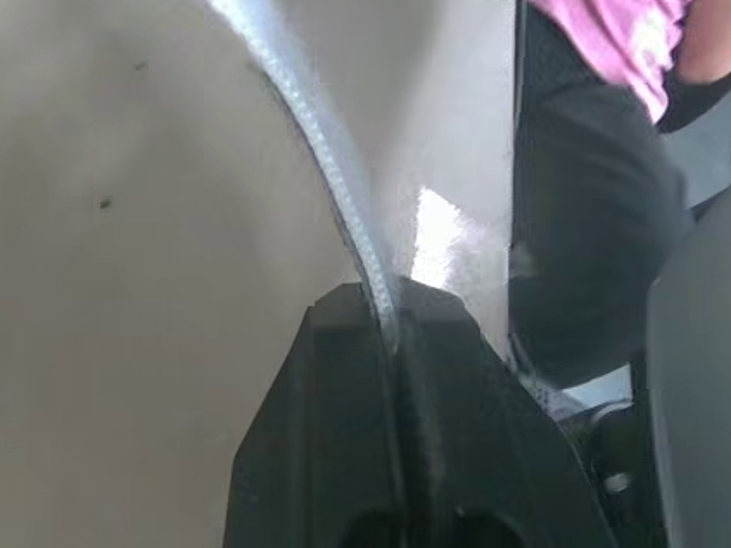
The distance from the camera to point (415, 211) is 7 inches.
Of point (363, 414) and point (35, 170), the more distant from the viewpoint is point (35, 170).
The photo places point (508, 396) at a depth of 3 inches.
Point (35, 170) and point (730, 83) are 38 inches apart.
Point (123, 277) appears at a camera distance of 5 inches.
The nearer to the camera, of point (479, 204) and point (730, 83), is point (479, 204).
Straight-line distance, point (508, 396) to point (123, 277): 3 inches.
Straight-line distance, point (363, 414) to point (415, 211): 4 inches.
